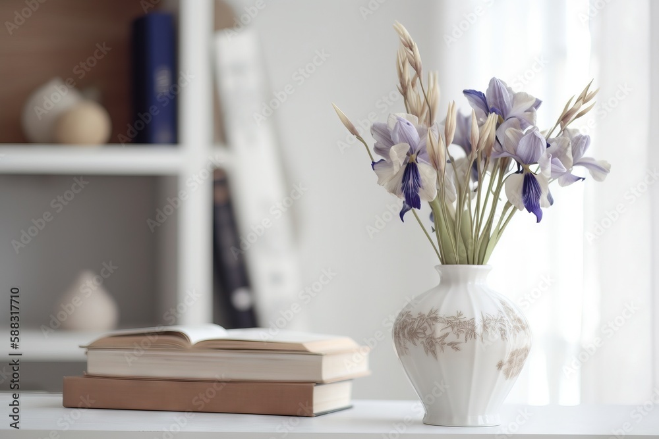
the dark book on shelf at column 230, row 261 major axis length: 23.8 centimetres
the small white vase on shelf at column 461, row 347 width (real): 11.2 centimetres
the brown book cover length: 25.7 centimetres
less depth (the dark book on shelf at column 230, row 261 vs the bouquet of iris flowers): the bouquet of iris flowers
the open book at column 226, row 354 max extent: 25.5 centimetres
distance camera to the brown book cover: 90.1 centimetres
the open book at column 226, row 354 camera distance: 91.0 centimetres
